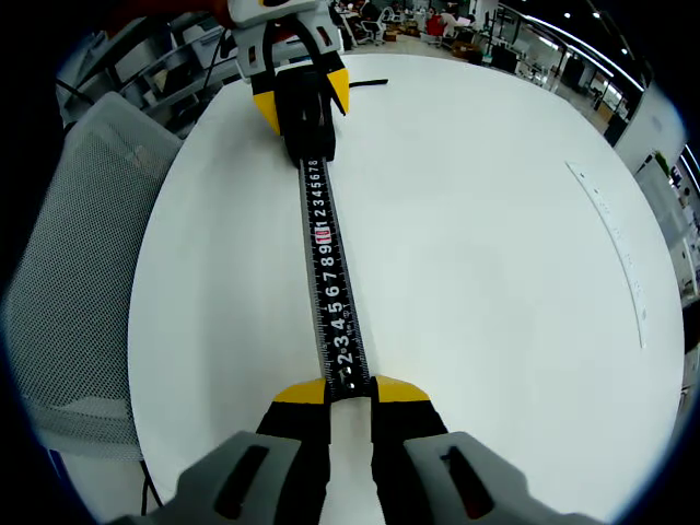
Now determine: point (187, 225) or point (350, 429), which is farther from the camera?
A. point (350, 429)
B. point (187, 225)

B

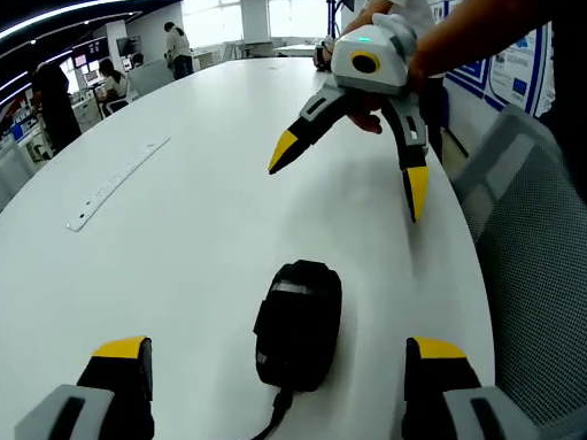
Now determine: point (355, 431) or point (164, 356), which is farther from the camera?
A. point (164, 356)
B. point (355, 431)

A

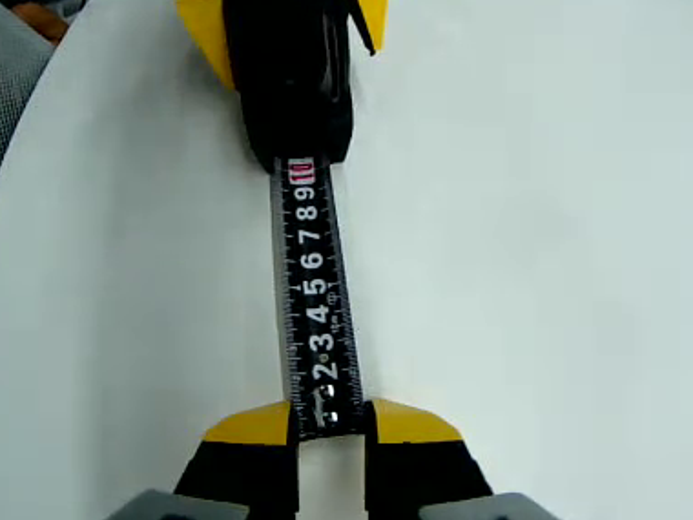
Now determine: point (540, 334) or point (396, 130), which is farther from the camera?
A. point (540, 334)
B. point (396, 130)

B

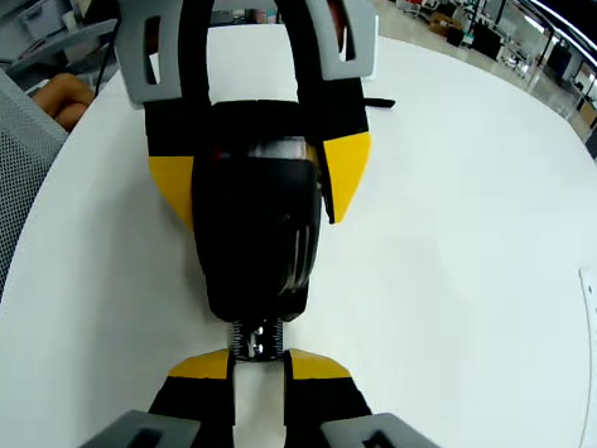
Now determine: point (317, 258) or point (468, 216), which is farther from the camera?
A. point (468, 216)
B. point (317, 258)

A

